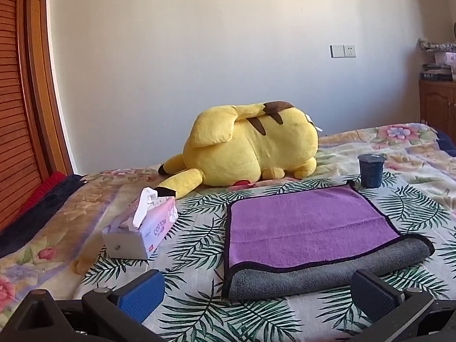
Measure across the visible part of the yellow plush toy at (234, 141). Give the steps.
Real size ~ 21.3 cm
Endpoints: (229, 105), (241, 180)
Size in pixels = sqrt((241 - 229)**2 + (180 - 105)**2) = 76 px
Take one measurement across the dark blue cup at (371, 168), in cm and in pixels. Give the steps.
Real size ~ 7.9 cm
Endpoints: (371, 153), (371, 188)
Size in pixels = 188 - 153 = 35 px
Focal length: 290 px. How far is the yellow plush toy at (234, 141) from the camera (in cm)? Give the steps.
Depth = focal length * real size / size in pixels = 290 * 21.3 / 76 = 81.3 cm
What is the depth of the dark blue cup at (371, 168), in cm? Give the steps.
Depth = focal length * real size / size in pixels = 290 * 7.9 / 35 = 65.5 cm
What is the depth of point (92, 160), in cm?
174.1
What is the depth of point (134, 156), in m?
1.767
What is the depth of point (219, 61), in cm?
158.0
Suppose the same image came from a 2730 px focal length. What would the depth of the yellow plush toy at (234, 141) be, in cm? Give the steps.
Depth = focal length * real size / size in pixels = 2730 * 21.3 / 76 = 765.1 cm
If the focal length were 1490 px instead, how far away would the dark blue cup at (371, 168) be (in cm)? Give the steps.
Depth = focal length * real size / size in pixels = 1490 * 7.9 / 35 = 336.3 cm
